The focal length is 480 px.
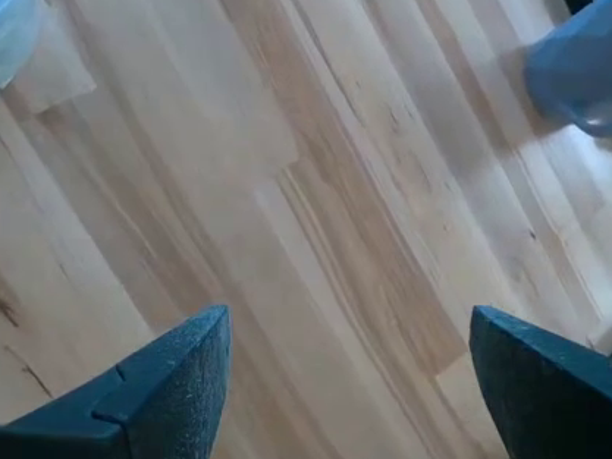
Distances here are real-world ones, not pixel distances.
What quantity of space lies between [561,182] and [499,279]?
101 mm

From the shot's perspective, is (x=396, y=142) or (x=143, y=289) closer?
(x=143, y=289)

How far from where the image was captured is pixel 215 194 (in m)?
0.277

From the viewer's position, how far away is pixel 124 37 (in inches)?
10.53

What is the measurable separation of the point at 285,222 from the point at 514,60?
9.10 inches

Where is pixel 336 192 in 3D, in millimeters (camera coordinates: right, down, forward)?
(20, -23, 305)

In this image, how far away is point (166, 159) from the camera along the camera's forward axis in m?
0.269

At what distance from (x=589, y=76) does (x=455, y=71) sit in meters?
0.088

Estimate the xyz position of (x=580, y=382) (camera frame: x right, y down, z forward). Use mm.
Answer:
(40, 22, 69)

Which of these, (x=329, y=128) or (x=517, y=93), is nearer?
(x=329, y=128)

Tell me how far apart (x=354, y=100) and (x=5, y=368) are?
251 mm

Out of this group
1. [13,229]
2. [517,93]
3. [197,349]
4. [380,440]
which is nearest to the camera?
[197,349]

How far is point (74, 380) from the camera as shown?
0.790ft

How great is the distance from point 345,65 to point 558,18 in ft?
0.684

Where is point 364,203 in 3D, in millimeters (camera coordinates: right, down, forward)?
(38, -17, 312)

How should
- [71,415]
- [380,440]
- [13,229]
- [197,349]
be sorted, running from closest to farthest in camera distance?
[71,415]
[197,349]
[13,229]
[380,440]

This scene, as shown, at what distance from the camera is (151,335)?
0.842 feet

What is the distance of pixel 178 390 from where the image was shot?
7.4 cm

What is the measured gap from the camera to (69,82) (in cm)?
25.5

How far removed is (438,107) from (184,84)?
6.93 inches

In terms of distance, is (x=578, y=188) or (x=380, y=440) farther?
(x=578, y=188)

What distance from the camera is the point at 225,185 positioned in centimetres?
28.0

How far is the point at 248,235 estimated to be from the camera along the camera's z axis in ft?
0.924
